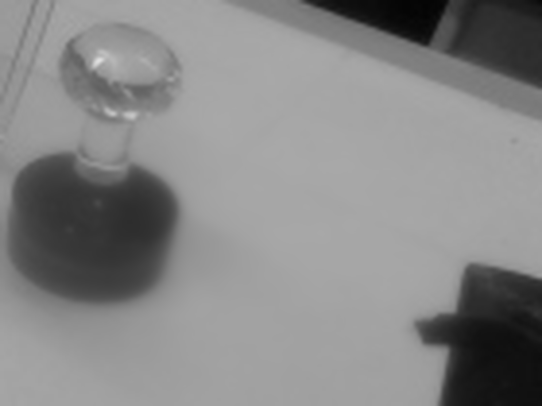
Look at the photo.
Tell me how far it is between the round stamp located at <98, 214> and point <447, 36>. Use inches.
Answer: 64.8
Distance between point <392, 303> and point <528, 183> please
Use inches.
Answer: 5.1
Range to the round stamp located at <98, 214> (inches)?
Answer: 9.8
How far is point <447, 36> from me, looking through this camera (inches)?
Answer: 71.5
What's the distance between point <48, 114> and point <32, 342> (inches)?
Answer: 5.3
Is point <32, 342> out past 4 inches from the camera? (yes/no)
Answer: yes
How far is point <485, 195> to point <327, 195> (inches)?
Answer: 2.9
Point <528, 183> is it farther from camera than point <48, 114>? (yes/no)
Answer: yes
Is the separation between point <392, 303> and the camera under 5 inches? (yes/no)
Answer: no
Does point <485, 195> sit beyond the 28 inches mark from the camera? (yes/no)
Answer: no
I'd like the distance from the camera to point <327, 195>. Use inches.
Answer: 13.6
